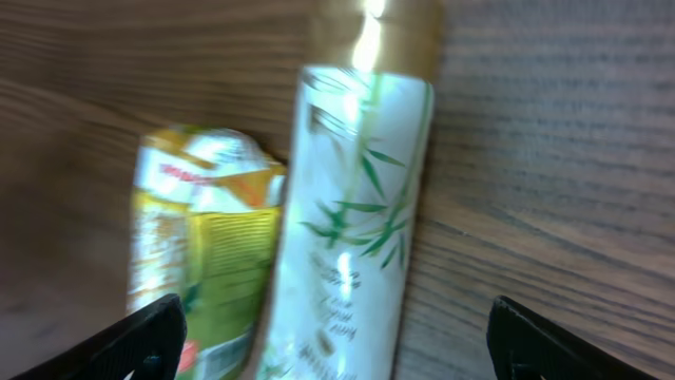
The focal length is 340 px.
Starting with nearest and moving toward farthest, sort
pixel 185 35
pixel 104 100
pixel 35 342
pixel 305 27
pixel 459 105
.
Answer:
pixel 459 105 → pixel 305 27 → pixel 185 35 → pixel 104 100 → pixel 35 342

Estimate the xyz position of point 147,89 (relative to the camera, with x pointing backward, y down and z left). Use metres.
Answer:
(-0.198, -0.058, 0.109)

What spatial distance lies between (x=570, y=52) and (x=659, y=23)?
0.027 meters

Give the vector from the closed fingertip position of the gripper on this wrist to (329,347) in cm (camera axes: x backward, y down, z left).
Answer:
(-4.2, 2.9, 0.2)

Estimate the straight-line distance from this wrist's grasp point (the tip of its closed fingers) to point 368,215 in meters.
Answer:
0.041

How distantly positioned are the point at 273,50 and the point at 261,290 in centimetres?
12.2

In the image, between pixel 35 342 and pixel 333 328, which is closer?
pixel 333 328

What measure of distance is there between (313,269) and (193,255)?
5.4 cm

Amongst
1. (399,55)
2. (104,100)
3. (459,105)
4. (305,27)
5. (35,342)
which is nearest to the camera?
(399,55)

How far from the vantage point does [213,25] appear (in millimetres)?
180

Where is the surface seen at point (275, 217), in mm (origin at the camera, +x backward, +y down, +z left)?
(-172, 15, 29)

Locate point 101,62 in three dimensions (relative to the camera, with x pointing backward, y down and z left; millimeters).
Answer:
(-209, -77, 143)

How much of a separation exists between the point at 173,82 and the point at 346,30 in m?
0.122

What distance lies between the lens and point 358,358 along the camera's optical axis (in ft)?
0.449

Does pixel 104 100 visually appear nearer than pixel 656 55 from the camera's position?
No

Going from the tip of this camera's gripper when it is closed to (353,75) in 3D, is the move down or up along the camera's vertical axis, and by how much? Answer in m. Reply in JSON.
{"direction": "up", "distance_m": 0.073}

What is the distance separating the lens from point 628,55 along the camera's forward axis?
12.2cm

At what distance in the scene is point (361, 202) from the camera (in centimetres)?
12.4

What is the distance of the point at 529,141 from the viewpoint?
0.135m

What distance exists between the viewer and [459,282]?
0.148 meters

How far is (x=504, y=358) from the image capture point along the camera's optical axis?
85 mm

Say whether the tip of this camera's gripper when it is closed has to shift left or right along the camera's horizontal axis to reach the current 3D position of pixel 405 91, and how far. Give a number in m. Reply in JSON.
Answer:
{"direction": "right", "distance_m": 0.025}

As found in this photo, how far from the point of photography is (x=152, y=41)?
7.64 inches

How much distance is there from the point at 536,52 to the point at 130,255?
0.793ft

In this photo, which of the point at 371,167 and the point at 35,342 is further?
the point at 35,342

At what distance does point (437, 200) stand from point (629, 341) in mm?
88

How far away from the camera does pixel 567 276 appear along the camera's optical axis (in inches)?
5.28
